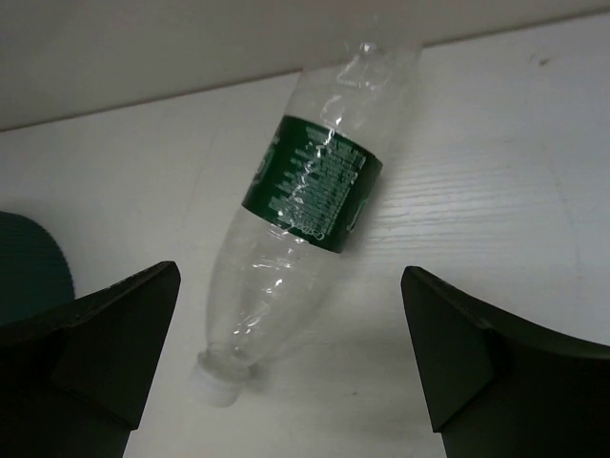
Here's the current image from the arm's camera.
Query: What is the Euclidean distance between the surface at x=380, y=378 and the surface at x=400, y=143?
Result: It comes to 0.147 meters.
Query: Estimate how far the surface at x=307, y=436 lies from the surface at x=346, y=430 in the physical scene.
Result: I get 0.027 meters.
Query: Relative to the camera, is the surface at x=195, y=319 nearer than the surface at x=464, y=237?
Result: No
